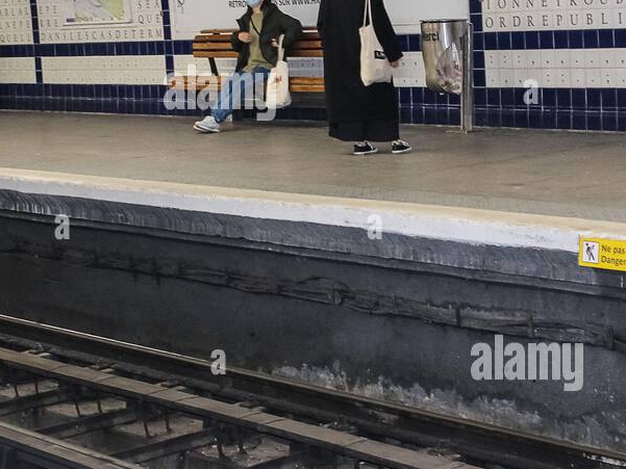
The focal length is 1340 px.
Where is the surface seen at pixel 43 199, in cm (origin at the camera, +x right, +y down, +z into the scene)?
(-188, -24, 929)

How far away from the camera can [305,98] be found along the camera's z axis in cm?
1242

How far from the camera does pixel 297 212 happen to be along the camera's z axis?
764cm

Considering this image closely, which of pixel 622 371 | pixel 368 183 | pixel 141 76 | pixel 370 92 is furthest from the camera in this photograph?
pixel 141 76

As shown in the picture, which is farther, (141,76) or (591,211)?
(141,76)

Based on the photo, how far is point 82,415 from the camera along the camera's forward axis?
24.3 ft

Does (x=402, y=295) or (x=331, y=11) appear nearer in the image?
(x=402, y=295)

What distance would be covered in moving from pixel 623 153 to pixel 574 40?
1472 mm

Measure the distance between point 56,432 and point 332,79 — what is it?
402 cm

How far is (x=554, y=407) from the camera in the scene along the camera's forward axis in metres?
6.71

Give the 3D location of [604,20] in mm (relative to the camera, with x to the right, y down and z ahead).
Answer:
(2182, -1611, 10159)

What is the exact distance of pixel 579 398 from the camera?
260 inches

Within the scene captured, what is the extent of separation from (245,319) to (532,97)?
3804mm

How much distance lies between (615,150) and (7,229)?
4376mm

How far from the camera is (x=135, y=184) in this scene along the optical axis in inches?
342

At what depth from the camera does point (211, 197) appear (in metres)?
8.10

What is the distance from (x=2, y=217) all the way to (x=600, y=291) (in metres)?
4.96

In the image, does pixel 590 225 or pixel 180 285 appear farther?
pixel 180 285

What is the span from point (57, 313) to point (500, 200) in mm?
3594

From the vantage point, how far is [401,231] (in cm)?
713

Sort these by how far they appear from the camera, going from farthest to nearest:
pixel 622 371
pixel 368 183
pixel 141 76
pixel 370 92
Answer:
pixel 141 76 → pixel 370 92 → pixel 368 183 → pixel 622 371

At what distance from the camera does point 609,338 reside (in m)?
6.38

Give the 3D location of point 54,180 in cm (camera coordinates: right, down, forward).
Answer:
(-179, -37, 924)
